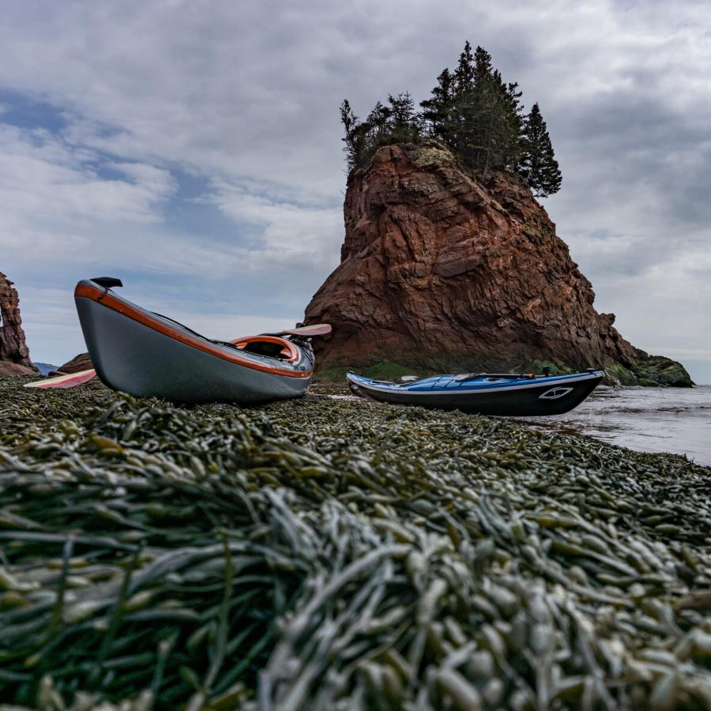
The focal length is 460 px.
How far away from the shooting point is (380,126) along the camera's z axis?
96.0 feet

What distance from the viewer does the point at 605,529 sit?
6.57 feet

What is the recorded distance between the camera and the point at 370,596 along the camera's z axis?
121cm

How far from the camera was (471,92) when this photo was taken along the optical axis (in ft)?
94.9

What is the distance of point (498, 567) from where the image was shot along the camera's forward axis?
4.75 ft

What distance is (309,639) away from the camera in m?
1.10

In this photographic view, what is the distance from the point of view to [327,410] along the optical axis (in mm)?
6836

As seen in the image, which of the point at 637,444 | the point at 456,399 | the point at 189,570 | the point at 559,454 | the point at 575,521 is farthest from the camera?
the point at 456,399

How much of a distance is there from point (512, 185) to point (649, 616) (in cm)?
2916

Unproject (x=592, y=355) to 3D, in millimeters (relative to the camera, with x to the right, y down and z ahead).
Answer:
(13732, -23, 26547)

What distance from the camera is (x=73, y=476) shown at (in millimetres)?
1799

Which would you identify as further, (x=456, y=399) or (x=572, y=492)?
(x=456, y=399)

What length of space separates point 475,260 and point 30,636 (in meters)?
23.7

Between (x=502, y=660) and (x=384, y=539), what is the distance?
21.9 inches

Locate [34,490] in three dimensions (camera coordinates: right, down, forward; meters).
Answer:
(-1.18, 0.49, 1.68)

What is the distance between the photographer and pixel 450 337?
942 inches

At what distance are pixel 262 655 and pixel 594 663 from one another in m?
0.79

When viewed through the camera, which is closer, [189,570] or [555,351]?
[189,570]

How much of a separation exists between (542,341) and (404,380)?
1439 cm

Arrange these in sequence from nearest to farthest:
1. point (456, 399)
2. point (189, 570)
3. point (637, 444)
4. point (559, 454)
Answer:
point (189, 570) → point (559, 454) → point (637, 444) → point (456, 399)

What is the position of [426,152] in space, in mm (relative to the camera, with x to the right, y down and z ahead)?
(3868, -11007, 24750)

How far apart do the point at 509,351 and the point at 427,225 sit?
787 centimetres

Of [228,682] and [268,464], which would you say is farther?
[268,464]
